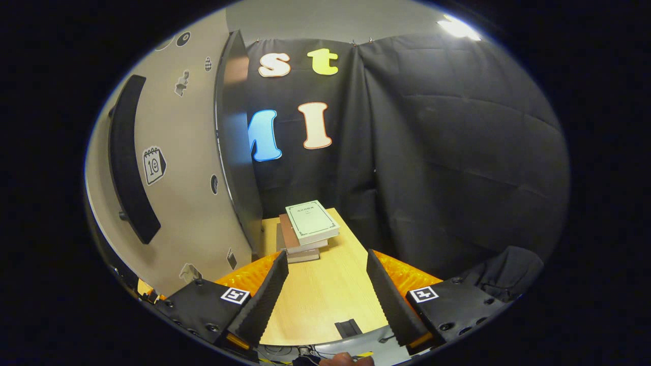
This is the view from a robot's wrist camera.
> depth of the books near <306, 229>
Estimated at 59.2 cm.
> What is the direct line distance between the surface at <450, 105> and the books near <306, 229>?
84.8 cm
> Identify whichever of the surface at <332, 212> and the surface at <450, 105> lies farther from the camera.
The more distant is the surface at <332, 212>.
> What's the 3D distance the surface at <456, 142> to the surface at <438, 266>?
Roughly 75.4 cm.
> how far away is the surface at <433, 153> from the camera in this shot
It's about 60.7 cm away.
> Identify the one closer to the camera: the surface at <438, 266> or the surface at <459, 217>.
The surface at <459, 217> is nearer.
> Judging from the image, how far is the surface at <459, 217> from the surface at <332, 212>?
Around 68.0 cm.
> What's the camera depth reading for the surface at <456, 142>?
Roughly 49.8 cm.
